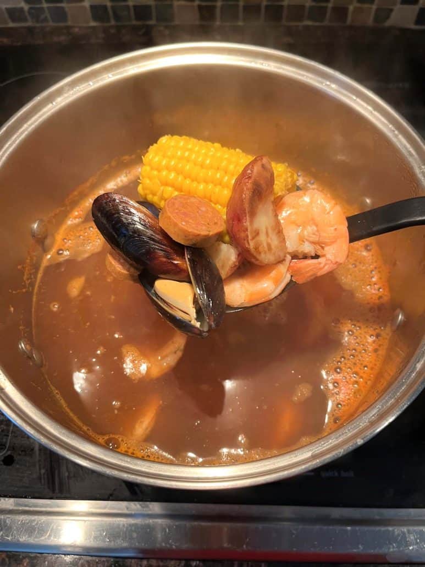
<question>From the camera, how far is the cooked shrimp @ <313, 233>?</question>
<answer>34.0cm</answer>
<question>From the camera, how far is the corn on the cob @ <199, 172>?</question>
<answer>36.2cm</answer>
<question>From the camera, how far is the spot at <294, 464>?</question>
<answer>28.4cm</answer>
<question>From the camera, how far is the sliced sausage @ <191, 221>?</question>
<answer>31.0cm</answer>
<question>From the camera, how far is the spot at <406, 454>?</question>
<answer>34.1cm</answer>
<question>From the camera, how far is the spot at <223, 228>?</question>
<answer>32.5cm</answer>
